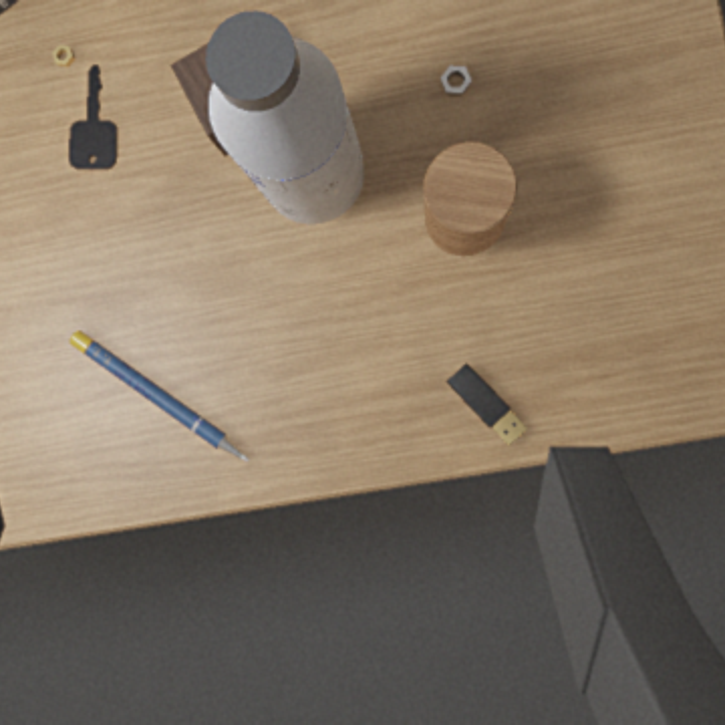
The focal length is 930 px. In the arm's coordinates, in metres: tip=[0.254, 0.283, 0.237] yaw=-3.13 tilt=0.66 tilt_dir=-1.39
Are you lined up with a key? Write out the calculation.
Key: pixel (93, 131)
Going straight down, the gripper lands at: (384, 421)
Offset right in the image ≈ -0.150 m
Offset up in the image ≈ 0.151 m
Image right, in the arm's axes = (cos(yaw), sin(yaw)) = (cos(-3.13), sin(-3.13)) = (-1.000, -0.012)
Image up, in the arm's axes = (-sin(yaw), cos(yaw)) = (0.012, -1.000)
Move = offset right × image right + offset up × image up = -0.150 × (-1.000, -0.012) + 0.151 × (0.012, -1.000) = (0.152, -0.149) m
Goal = tip + move = (0.254, 0.283) + (0.152, -0.149) = (0.406, 0.134) m
Length of the move = √(0.152² + (-0.149)²) = 0.213 m
Lined up (within 0.02 m)? 0.213 ≥ 0.02, so no
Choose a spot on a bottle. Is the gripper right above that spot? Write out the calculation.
Bottle: pixel (284, 117)
Going straight down, the gripper lands at: (384, 421)
Offset right in the image ≈ -0.028 m
Offset up in the image ≈ 0.111 m
Image right, in the arm's axes = (cos(yaw), sin(yaw)) = (cos(-3.13), sin(-3.13)) = (-1.000, -0.012)
Image up, in the arm's axes = (-sin(yaw), cos(yaw)) = (0.012, -1.000)
Move = offset right × image right + offset up × image up = -0.028 × (-1.000, -0.012) + 0.111 × (0.012, -1.000) = (0.029, -0.111) m
Goal = tip + move = (0.254, 0.283) + (0.029, -0.111) = (0.283, 0.172) m
Length of the move = √(0.029² + (-0.111)²) = 0.115 m
Lined up (within 0.02 m)? 0.115 ≥ 0.02, so no
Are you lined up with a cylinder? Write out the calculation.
Cylinder: pixel (468, 198)
Going straight down, the gripper lands at: (384, 421)
Offset right in the image ≈ 0.039 m
Offset up in the image ≈ 0.097 m
Image right, in the arm's axes = (cos(yaw), sin(yaw)) = (cos(-3.13), sin(-3.13)) = (-1.000, -0.012)
Image up, in the arm's axes = (-sin(yaw), cos(yaw)) = (0.012, -1.000)
Move = offset right × image right + offset up × image up = 0.039 × (-1.000, -0.012) + 0.097 × (0.012, -1.000) = (-0.038, -0.097) m
Goal = tip + move = (0.254, 0.283) + (-0.038, -0.097) = (0.216, 0.186) m
Length of the move = √((-0.038)² + (-0.097)²) = 0.104 m
Lined up (within 0.02 m)? 0.104 ≥ 0.02, so no
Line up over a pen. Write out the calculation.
Pen: pixel (154, 393)
Going straight down, the gripper lands at: (384, 421)
Offset right in the image ≈ -0.115 m
Offset up in the image ≈ 0.014 m
Image right, in the arm's axes = (cos(yaw), sin(yaw)) = (cos(-3.13), sin(-3.13)) = (-1.000, -0.012)
Image up, in the arm's axes = (-sin(yaw), cos(yaw)) = (0.012, -1.000)
Move = offset right × image right + offset up × image up = -0.115 × (-1.000, -0.012) + 0.014 × (0.012, -1.000) = (0.115, -0.013) m
Goal = tip + move = (0.254, 0.283) + (0.115, -0.013) = (0.369, 0.270) m
Length of the move = √(0.115² + (-0.013)²) = 0.116 m
Lined up before the move (within 0.02 m)? 0.116 ≥ 0.02, so no
